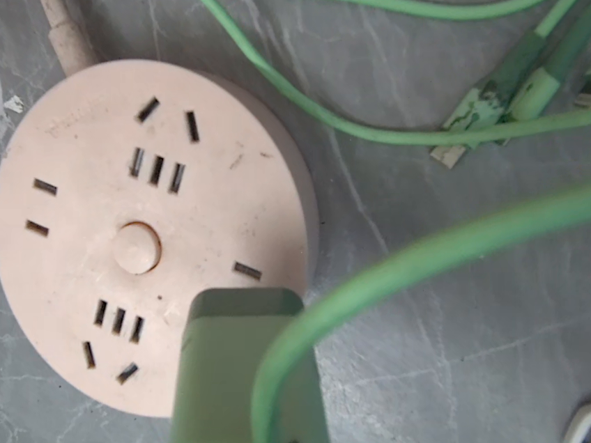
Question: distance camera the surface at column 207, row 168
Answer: Approx. 12.8 centimetres

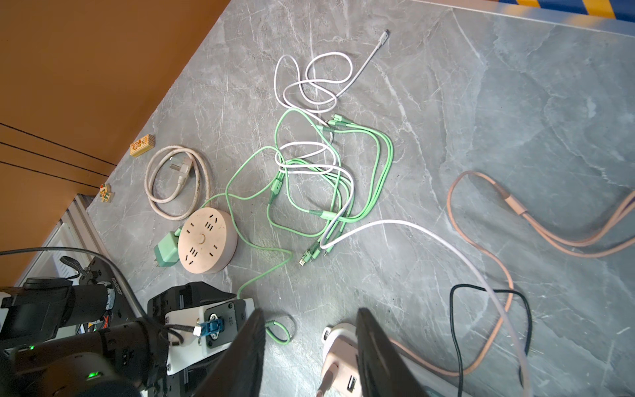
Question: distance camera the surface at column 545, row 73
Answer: Approx. 28.3 centimetres

